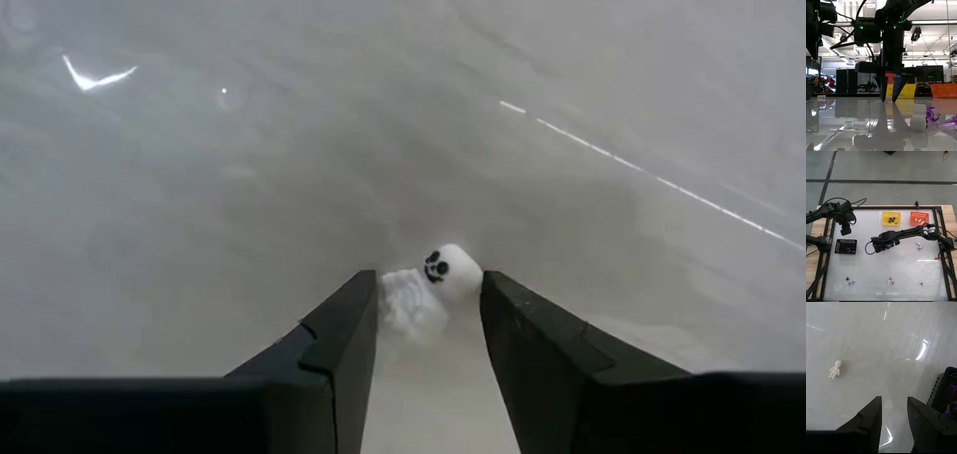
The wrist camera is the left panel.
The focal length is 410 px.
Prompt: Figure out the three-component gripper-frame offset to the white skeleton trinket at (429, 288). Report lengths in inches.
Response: 0.1 inches left; 0.1 inches up; 0.0 inches forward.

